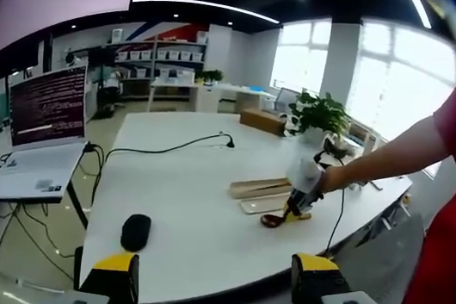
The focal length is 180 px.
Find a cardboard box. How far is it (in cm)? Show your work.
Pixel: (266, 121)
Edge pixels: (240, 113), (283, 127)
Size in the image = √((283 − 240)² + (127 − 113)²) = 45 px
True size ≈ 29.7 cm
Depth = focal length × true size / size in the image = 180 × 29.7 / 45 = 118.8 cm
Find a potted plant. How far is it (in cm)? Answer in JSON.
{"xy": [317, 117], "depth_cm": 103.9}
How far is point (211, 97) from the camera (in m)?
3.13
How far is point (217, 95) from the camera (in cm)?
313.4
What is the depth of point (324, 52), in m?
2.60
